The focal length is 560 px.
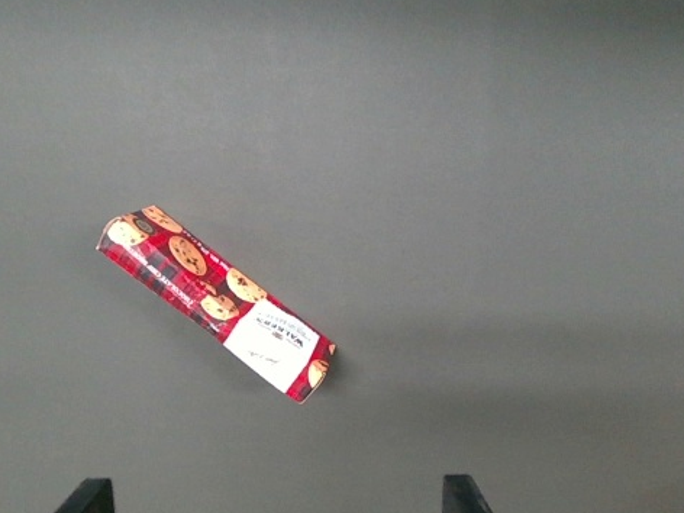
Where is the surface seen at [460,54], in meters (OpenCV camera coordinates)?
(0.109, -0.188, 0.544)

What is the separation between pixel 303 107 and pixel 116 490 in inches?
18.07

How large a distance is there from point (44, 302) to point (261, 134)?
0.915 ft

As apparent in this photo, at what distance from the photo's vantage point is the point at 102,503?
0.407 feet

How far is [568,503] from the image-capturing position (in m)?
0.622

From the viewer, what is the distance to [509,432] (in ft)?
1.985

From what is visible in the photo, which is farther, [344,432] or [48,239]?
[344,432]

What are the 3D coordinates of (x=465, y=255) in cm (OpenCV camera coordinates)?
(12.4, 0.0, 57.3)

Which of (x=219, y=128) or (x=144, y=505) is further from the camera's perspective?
(x=144, y=505)

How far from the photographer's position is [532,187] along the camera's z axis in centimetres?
56.6

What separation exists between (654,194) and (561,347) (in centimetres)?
17.5

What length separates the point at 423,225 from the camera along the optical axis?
1.860 ft

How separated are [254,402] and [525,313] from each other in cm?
29.7

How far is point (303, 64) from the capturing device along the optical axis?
21.24 inches

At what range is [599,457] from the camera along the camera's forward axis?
0.612 meters

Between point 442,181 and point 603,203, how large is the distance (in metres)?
0.162

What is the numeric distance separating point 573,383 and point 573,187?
0.673 ft

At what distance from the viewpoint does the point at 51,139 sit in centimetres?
53.7

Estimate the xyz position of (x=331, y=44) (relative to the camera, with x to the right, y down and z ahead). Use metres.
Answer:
(-0.011, -0.197, 0.538)

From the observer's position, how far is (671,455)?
2.017 ft
